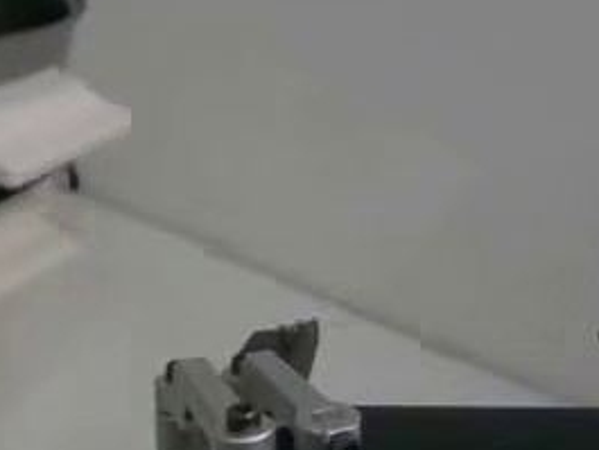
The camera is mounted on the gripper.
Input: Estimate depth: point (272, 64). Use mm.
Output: 562
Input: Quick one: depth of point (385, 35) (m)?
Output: 0.524
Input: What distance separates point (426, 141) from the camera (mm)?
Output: 541
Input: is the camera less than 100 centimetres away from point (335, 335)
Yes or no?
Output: Yes
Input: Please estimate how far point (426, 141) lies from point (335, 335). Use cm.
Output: 15.5
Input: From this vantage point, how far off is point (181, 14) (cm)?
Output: 57.3
